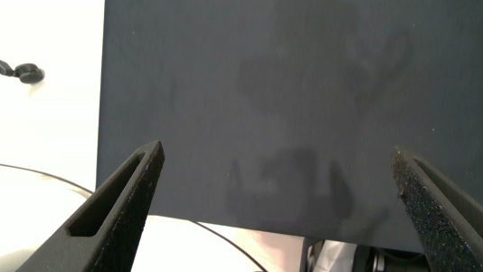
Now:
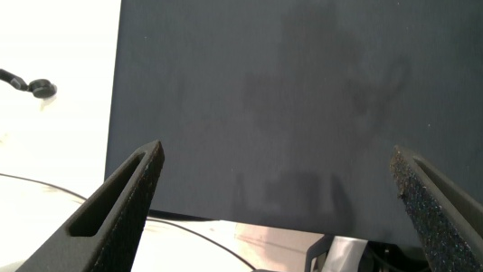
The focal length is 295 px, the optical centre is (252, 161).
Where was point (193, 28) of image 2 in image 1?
[184, 23]
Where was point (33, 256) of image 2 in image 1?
on the gripper
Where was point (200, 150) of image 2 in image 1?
[195, 154]
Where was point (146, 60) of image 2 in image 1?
[134, 57]
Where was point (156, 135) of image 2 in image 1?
[148, 138]
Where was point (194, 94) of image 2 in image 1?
[188, 95]
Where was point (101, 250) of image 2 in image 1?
on the gripper
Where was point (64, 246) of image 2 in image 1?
on the gripper
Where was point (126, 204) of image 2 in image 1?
on the gripper
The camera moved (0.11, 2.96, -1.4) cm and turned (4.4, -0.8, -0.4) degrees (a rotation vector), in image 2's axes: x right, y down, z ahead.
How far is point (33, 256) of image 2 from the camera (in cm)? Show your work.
In image 1: it moves with the camera, so can't triangulate
Depth by eye ≈ 7.0 cm
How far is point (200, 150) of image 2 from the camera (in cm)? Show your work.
In image 1: (195, 154)
Lens distortion: small
Corrected for the turn = (195, 154) rotated by (-4.4, 0.8, 0.4) degrees = (199, 176)
Shift in y = 176 - 150 = 26 px
Pixels from centre = 176 - 161 = 15 px
Depth = (focal length · move down - pixels from centre · move ahead) / shift = (295 · 2.96 - 15 · (-1.4)) / 26 = (873.2 - (-21)) / 26 = 894.2 / 26 = 34.4 cm
